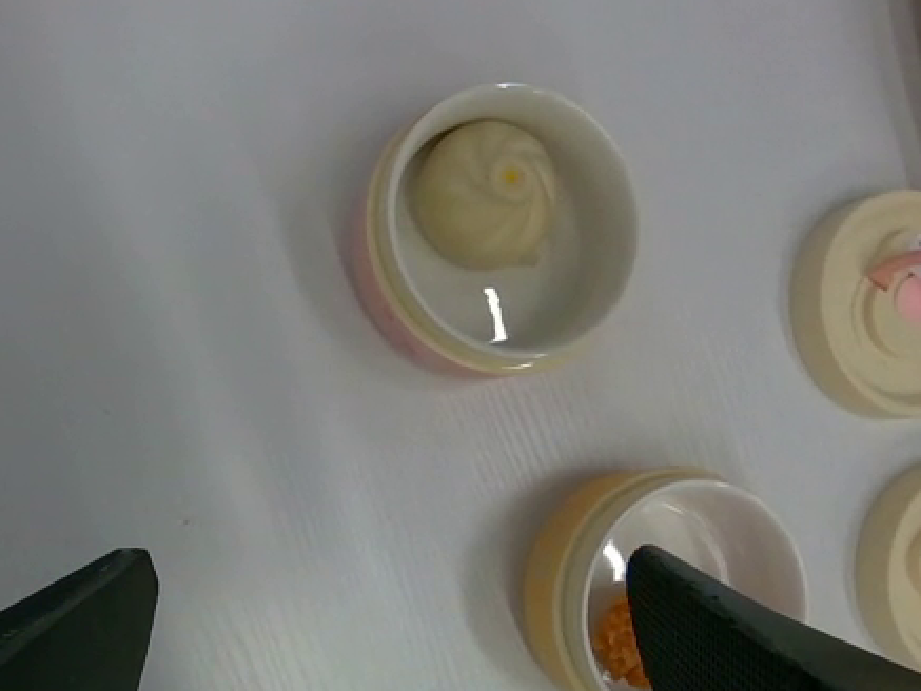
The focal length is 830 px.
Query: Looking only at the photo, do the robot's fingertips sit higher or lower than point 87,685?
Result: higher
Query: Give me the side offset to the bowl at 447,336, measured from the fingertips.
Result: 2.4 centimetres right
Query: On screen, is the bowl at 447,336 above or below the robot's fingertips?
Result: above
